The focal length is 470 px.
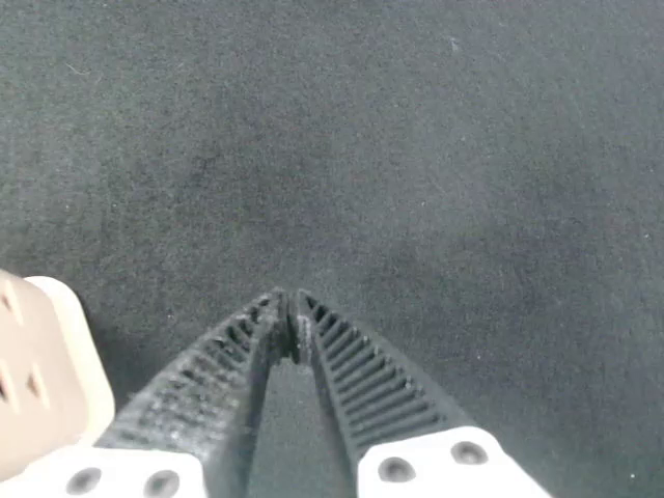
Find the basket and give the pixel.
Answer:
[42,352]

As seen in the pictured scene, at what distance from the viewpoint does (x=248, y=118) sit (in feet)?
0.70

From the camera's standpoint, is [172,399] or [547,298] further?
[547,298]

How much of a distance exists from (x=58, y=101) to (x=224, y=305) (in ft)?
0.39

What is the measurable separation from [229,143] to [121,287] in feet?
0.25

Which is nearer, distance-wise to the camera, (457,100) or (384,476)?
(384,476)

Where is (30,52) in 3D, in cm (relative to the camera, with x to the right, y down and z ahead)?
(-13.5, -8.7, 21.6)

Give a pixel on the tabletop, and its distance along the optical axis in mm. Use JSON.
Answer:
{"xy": [436, 157], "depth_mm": 216}

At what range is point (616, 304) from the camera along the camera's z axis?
205 mm

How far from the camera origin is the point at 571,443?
0.629 feet

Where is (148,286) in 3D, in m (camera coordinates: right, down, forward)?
(-0.072, 0.018, 0.192)

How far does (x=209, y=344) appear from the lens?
0.10m

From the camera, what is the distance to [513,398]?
0.19 m

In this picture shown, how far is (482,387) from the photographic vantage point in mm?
195

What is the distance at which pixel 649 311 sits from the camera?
20.5 cm

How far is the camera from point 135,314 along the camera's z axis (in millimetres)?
189

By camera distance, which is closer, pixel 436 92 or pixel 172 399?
pixel 172 399

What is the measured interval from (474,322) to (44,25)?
0.24 meters

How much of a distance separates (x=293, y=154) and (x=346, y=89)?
0.135 feet
